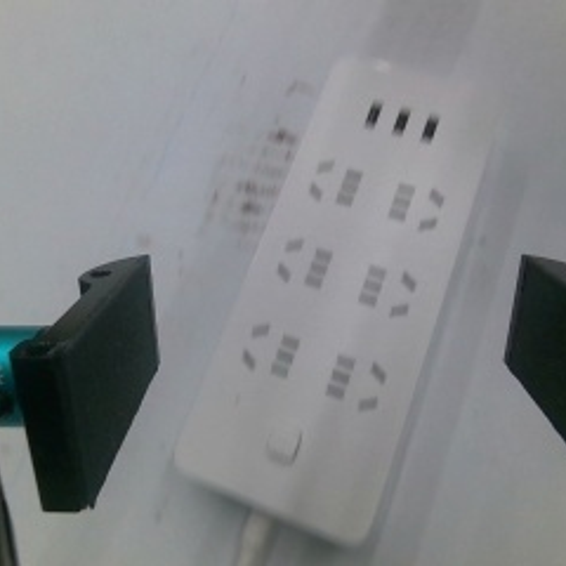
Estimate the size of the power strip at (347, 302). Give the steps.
True span ≈ 21.0 cm
Opposite edges: (264, 511), (436, 81)
Span in pixels = √((436 - 264)² + (511 - 81)²) = 463 px
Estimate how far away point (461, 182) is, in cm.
23.2
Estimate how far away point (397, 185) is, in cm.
23.6
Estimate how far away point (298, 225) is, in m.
0.237
